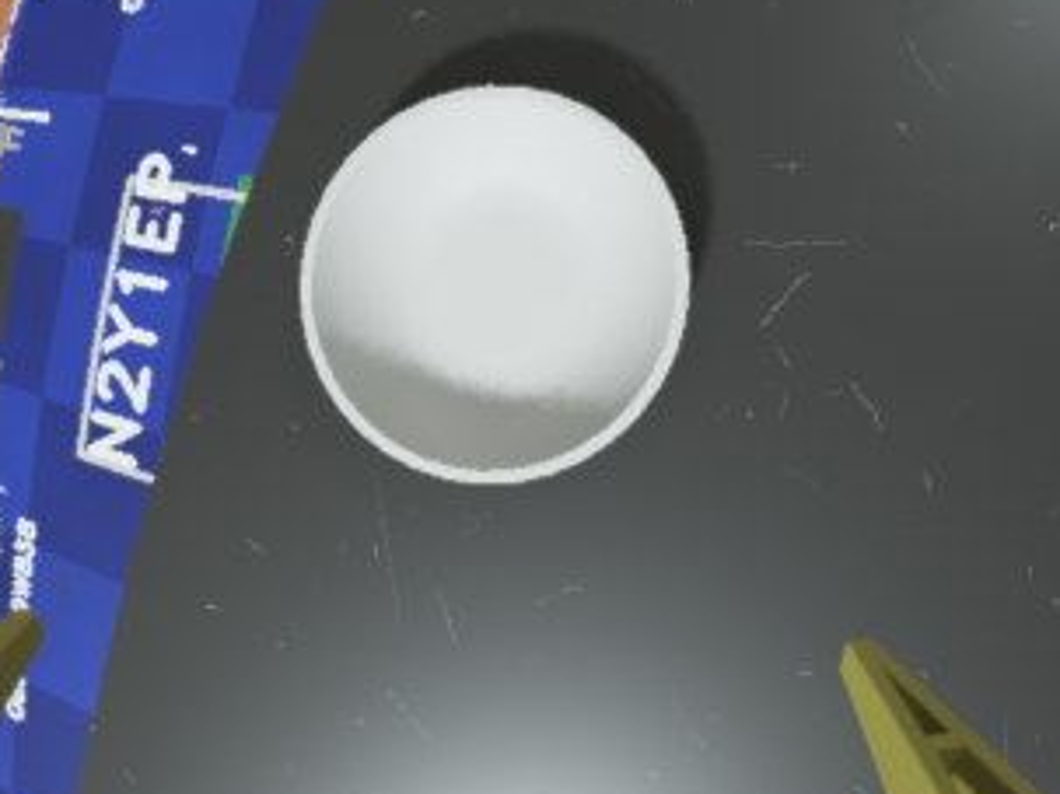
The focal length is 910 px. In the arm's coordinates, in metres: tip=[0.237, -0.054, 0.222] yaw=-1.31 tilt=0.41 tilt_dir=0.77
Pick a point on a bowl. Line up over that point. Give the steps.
Bowl: pixel (495, 285)
Going straight down, the gripper lands at: (594, 495)
Gap right in the image ≈ -0.028 m
Gap up in the image ≈ 0.057 m
Image right, in the arm's axes = (cos(yaw), sin(yaw)) = (cos(-1.31), sin(-1.31)) = (0.258, -0.966)
Image up, in the arm's axes = (-sin(yaw), cos(yaw)) = (0.966, 0.258)
Move = gap right × image right + gap up × image up = -0.028 × (0.258, -0.966) + 0.057 × (0.966, 0.258) = (0.048, 0.042) m
New position = tip + move = (0.237, -0.054) + (0.048, 0.042) = (0.285, -0.012) m
Distance to move = √(0.048² + 0.042²) = 0.064 m
Lined up before the move (within 0.02 m)? 0.064 ≥ 0.02, so no
